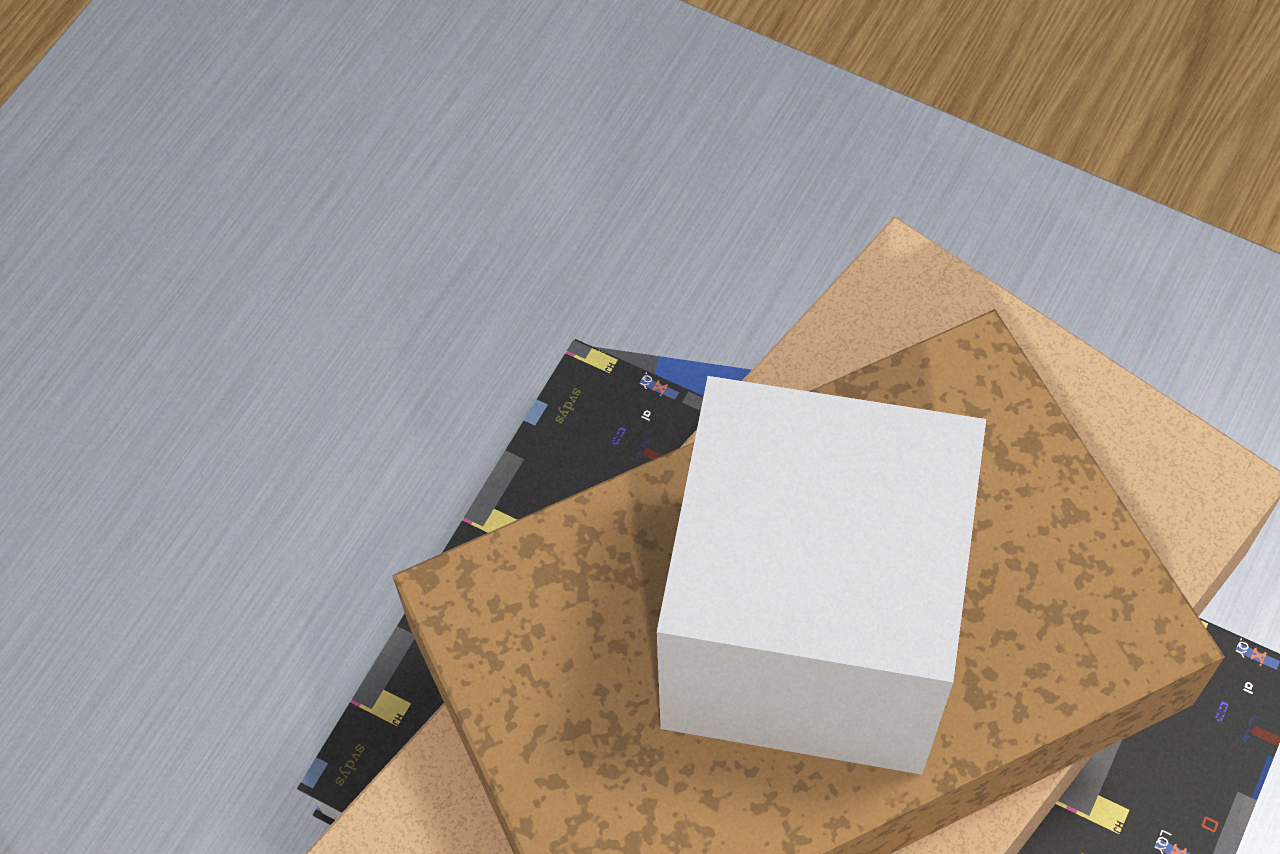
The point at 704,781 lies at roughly 0.394 m from the camera.
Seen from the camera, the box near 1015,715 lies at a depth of 0.398 m.
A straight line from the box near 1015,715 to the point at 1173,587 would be 0.044 m long.
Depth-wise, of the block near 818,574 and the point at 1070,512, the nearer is the block near 818,574.
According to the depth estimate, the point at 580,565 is 0.416 m from the camera.
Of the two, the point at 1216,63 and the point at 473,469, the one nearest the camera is the point at 473,469.
